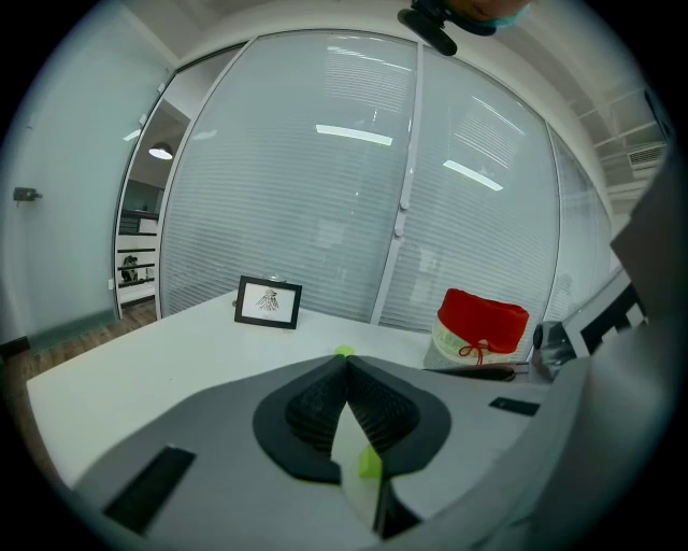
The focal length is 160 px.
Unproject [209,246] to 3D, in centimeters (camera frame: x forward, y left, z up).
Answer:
(54.2, 54.7, 10.7)

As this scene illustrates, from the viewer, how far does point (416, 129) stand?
47.1 centimetres

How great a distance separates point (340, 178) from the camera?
20.18 inches

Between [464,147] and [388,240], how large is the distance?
546 millimetres

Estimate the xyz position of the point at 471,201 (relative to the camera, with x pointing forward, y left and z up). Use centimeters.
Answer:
(51.0, -50.2, 28.2)

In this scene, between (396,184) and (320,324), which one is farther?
(396,184)

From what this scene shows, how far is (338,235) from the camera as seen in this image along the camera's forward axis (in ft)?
1.765

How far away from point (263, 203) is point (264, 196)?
2.8cm

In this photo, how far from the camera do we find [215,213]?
525 millimetres

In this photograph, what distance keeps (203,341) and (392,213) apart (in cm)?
61.7

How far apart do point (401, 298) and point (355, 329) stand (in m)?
0.218

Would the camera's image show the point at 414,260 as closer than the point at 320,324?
No

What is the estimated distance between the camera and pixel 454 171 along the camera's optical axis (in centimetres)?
49.8

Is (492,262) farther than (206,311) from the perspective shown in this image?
Yes

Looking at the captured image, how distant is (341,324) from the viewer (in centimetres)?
46.8

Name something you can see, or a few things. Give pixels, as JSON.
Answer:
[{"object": "glass wall", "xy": [324, 216]}]

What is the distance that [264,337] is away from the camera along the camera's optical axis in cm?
31.1

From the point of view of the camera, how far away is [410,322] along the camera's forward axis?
570 millimetres
